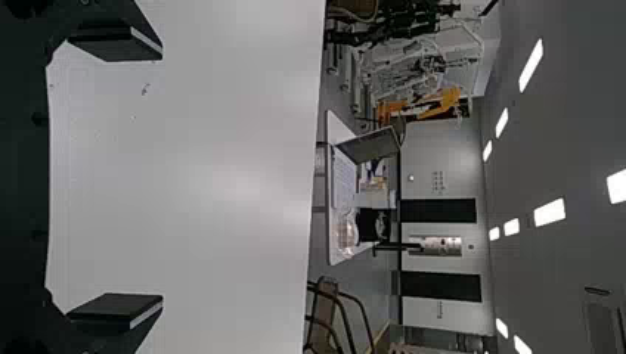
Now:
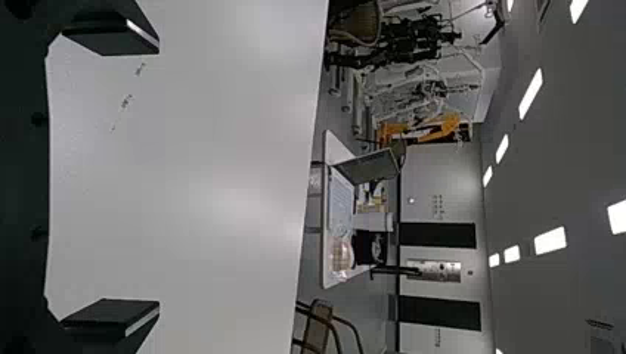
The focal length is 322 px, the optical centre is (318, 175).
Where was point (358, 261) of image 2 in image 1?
[362, 238]
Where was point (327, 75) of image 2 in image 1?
[325, 55]
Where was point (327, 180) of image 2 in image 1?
[330, 160]
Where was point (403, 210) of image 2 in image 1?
[404, 187]
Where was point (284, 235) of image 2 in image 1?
[294, 214]
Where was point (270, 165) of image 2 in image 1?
[279, 147]
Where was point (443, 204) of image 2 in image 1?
[444, 180]
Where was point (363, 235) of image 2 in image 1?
[367, 213]
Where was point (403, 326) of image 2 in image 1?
[406, 300]
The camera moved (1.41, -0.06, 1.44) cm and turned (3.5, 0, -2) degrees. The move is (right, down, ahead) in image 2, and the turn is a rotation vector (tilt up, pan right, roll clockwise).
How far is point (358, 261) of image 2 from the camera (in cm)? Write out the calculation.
Same point in image 1: (362, 238)
Lens distortion: small
Corrected for the turn = (362, 238) rotated by (-3.5, 0, 2) degrees = (360, 260)
Parallax in x = 360 - 358 = 2 px, too small to triangulate
Depth by eye ~ 161.1 cm
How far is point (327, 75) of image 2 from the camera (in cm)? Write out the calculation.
Same point in image 1: (325, 55)
Lens distortion: small
Corrected for the turn = (325, 55) rotated by (-3.5, 0, 2) degrees = (329, 77)
Parallax in x = 329 - 327 = 2 px, too small to triangulate
Depth by eye ~ 355.8 cm
